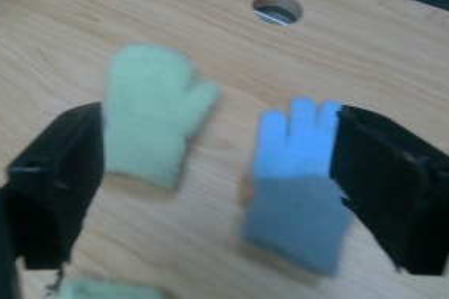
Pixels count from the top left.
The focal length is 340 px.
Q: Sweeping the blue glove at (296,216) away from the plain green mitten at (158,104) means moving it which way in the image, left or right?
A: Right
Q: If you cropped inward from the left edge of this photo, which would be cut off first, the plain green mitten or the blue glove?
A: The plain green mitten
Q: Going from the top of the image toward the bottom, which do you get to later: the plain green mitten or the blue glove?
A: The blue glove
